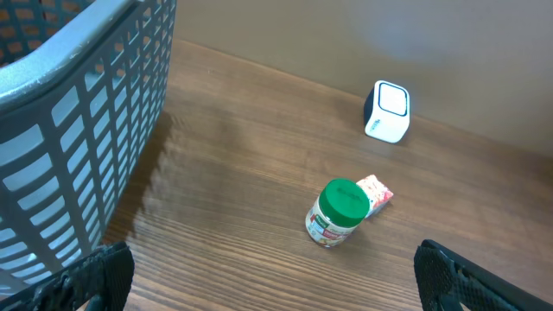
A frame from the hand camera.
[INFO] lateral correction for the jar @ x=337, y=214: right
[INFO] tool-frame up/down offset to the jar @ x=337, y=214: 15.6 centimeters down
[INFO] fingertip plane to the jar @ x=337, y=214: 22.2 centimeters
